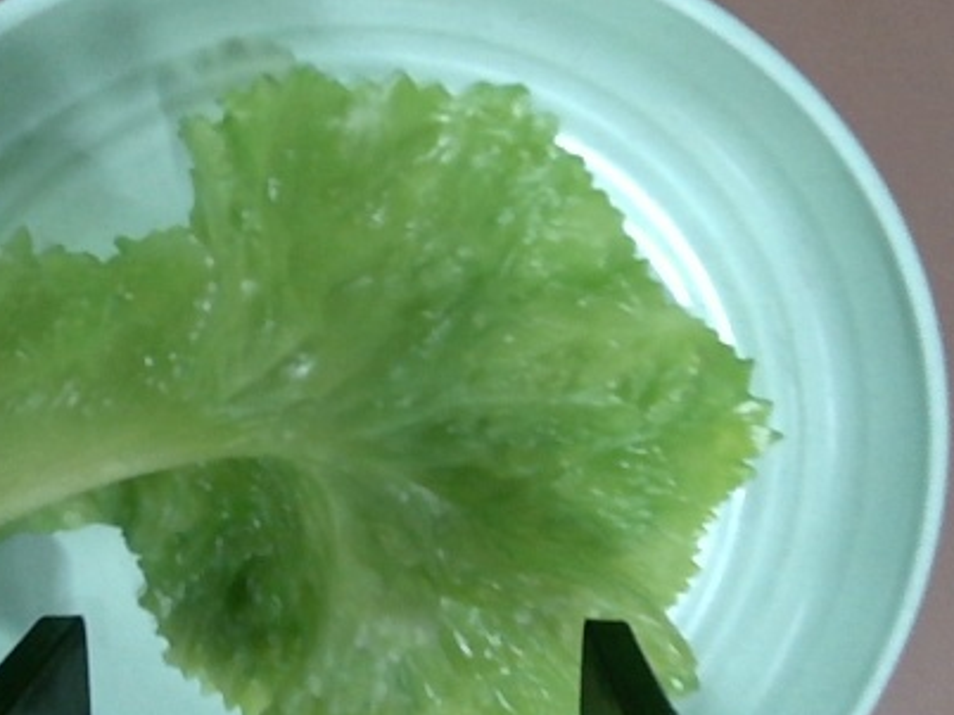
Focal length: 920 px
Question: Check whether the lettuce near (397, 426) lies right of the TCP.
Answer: Yes

